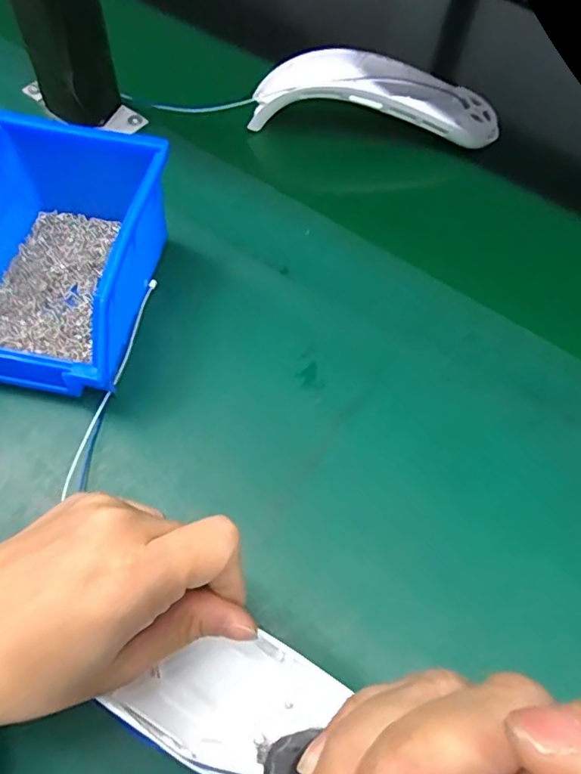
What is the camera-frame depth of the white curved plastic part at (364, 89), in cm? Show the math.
Edges: (251, 95), (497, 116)
Physical size across the view ≈ 19.8 cm
Apparent size = √((497 − 251)² + (116 − 95)²) = 247 px
Focal length ≈ 530 px
Distance from the camera = focal length × physical size ÷ apparent size = 530 × 19.8 ÷ 247 = 42.5 cm
